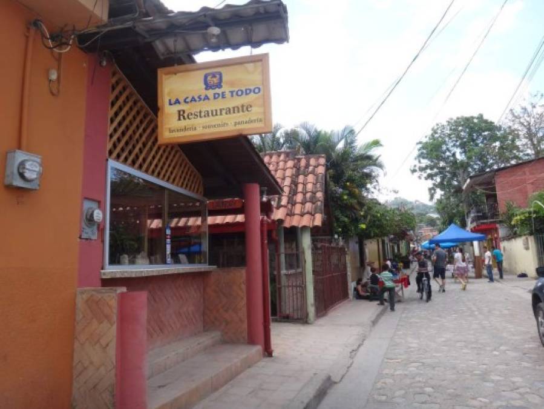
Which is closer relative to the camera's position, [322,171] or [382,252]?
[322,171]

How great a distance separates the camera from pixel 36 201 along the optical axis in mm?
3590

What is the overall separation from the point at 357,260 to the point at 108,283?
18.8m

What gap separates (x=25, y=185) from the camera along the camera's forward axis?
3391 mm

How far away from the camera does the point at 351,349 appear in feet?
25.1

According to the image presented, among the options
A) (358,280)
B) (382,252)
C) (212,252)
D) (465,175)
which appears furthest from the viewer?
(465,175)

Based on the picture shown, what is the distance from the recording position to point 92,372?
372cm

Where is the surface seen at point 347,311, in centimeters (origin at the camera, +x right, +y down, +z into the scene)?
(215, 303, 1227)

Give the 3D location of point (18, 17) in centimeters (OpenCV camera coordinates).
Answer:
(-209, -154, 356)

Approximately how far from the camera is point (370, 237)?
65.6 feet

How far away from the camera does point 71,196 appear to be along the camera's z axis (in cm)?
397

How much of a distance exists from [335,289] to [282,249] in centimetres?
364

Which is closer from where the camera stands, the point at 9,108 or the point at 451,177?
the point at 9,108

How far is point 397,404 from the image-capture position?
4855mm

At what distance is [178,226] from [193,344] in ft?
5.72

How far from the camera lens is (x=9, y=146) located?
11.1 feet

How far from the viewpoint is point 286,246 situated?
36.4ft

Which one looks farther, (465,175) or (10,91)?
(465,175)

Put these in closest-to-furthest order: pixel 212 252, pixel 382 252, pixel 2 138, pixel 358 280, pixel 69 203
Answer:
pixel 2 138 < pixel 69 203 < pixel 212 252 < pixel 358 280 < pixel 382 252

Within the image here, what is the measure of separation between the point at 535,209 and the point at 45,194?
21644 mm

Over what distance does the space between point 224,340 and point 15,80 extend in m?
4.88

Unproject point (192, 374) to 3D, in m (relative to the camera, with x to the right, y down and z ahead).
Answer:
(-0.93, 1.99, 5.05)

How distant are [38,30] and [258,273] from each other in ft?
14.9
